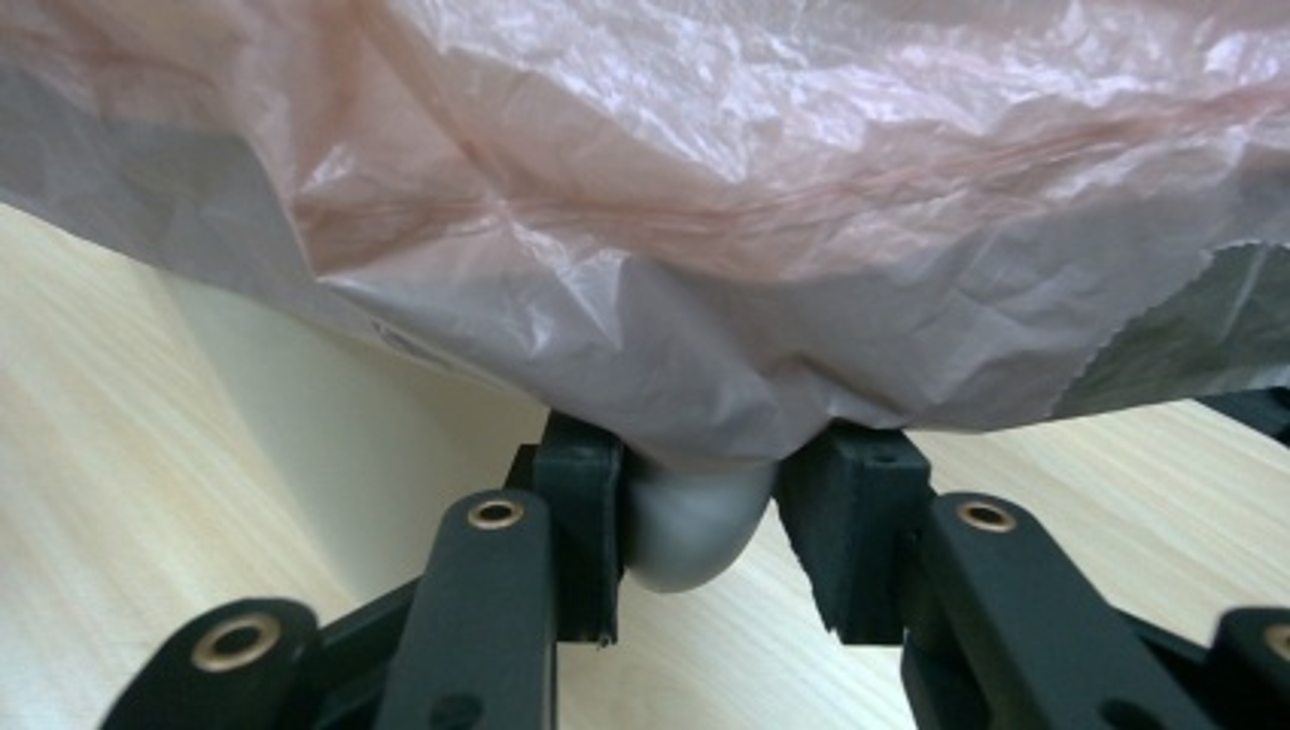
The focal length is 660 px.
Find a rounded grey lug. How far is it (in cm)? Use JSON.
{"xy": [686, 533], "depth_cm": 8.8}
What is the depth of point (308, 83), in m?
0.08
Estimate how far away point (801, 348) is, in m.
0.07
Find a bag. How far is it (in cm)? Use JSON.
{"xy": [731, 229], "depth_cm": 7.0}
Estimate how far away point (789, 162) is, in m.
0.07
